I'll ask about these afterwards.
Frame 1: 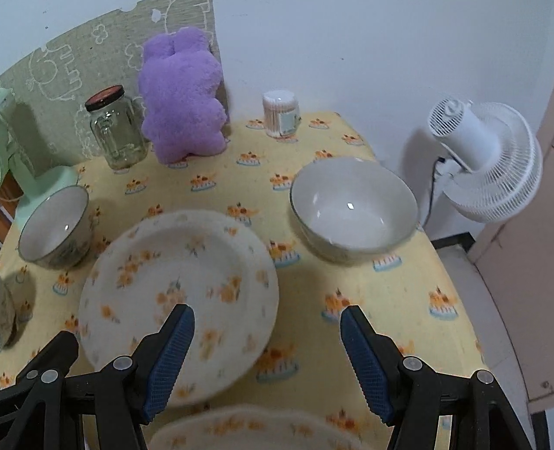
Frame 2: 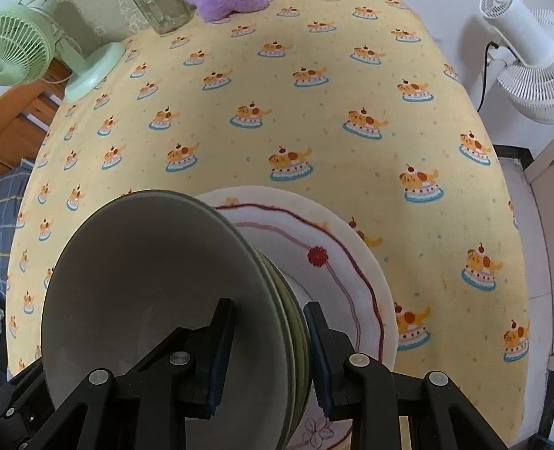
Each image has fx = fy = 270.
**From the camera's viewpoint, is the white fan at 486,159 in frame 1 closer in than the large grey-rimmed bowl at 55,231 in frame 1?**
no

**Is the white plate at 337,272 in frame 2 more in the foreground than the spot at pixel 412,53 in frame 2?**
yes

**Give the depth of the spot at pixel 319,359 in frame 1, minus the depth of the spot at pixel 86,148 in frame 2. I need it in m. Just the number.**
-0.106

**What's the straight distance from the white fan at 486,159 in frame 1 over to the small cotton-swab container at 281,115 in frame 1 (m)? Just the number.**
0.426

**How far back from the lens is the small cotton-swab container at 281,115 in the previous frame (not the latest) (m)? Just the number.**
0.411

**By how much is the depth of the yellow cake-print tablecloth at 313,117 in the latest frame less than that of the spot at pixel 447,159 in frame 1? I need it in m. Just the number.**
0.228

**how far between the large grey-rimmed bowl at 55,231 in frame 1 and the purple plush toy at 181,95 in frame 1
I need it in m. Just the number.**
0.272

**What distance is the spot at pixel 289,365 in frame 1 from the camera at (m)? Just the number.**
0.211

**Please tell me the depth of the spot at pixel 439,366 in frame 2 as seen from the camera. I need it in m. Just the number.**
0.155

